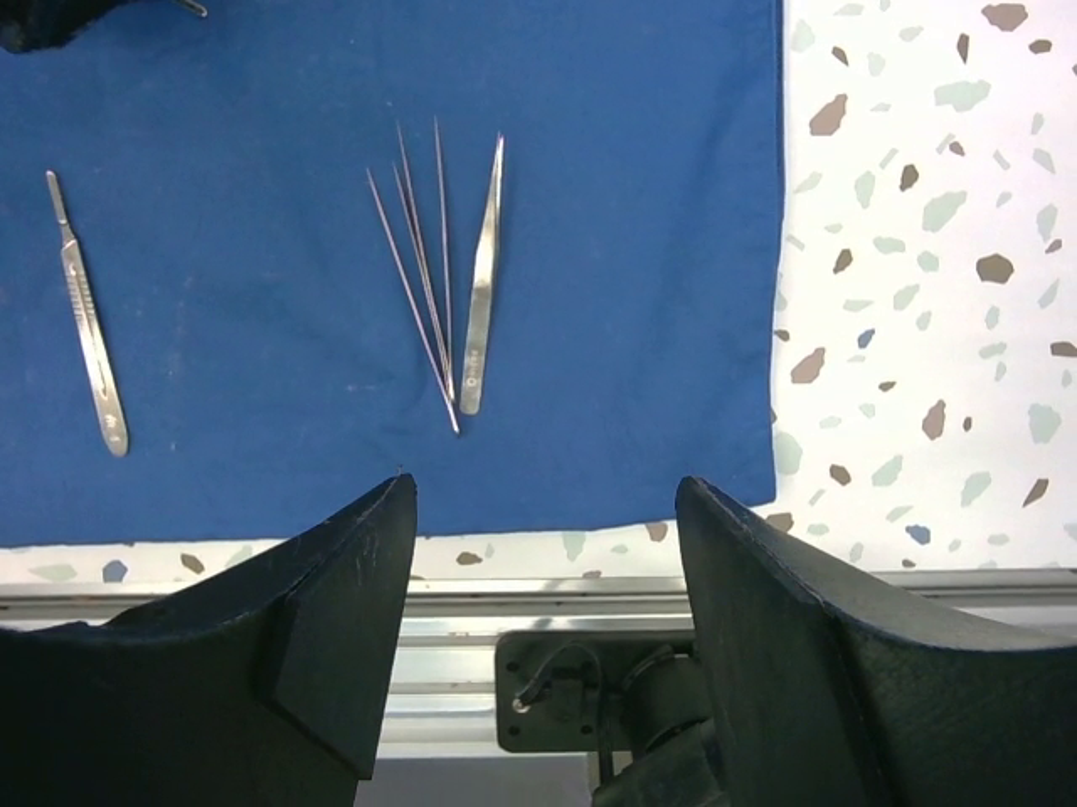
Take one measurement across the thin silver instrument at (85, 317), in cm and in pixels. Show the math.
Real size ≈ 13.7 cm
Edge pixels: (49, 171), (120, 455)
Size in the image = √((120 − 49)² + (455 − 171)²) = 293 px
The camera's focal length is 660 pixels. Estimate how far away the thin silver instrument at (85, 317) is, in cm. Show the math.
Depth = focal length × real size ÷ size in the image = 660 × 13.7 ÷ 293 = 30.9 cm
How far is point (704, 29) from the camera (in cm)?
29.7
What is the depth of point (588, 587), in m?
0.36
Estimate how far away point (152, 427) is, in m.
0.33
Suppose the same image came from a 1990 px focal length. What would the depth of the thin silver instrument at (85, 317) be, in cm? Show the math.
Depth = focal length × real size ÷ size in the image = 1990 × 13.7 ÷ 293 = 93.0 cm
